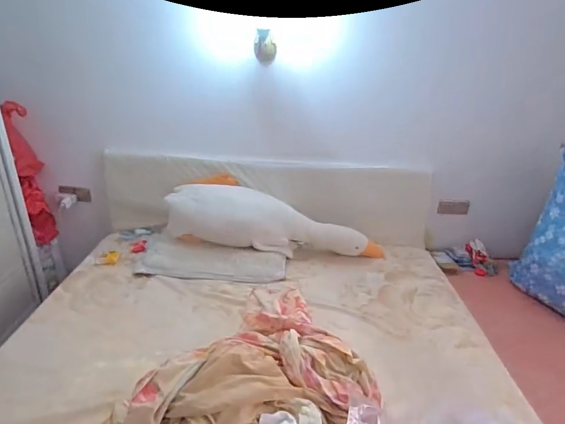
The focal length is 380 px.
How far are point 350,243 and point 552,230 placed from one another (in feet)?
3.155

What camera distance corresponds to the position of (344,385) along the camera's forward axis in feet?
3.569

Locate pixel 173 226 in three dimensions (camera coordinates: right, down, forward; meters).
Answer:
(-0.561, 0.075, 1.931)

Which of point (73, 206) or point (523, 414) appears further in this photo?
point (73, 206)

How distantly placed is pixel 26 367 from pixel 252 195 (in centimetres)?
111.1

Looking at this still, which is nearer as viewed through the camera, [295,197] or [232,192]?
[232,192]

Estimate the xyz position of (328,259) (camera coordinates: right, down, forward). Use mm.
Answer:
(239, 251, 1981)

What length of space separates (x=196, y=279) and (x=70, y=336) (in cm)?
57.4

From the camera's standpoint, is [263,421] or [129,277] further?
[129,277]

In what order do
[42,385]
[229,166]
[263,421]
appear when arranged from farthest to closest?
[229,166] > [42,385] > [263,421]

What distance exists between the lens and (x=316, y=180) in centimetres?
230.6

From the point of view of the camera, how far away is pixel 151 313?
60.43 inches

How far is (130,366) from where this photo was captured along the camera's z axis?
134.7 cm

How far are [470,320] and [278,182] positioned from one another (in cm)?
124.2

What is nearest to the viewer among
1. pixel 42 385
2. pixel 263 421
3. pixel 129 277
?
pixel 263 421

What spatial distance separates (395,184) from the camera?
2.247 meters

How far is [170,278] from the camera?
1.789 meters

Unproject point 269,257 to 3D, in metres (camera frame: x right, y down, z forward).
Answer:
(-0.065, 0.228, 1.893)

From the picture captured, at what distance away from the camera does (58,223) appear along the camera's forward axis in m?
2.191

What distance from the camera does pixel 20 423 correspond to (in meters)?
1.081

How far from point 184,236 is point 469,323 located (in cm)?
136.9

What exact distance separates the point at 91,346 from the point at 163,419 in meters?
0.522

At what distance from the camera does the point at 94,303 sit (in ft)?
4.997
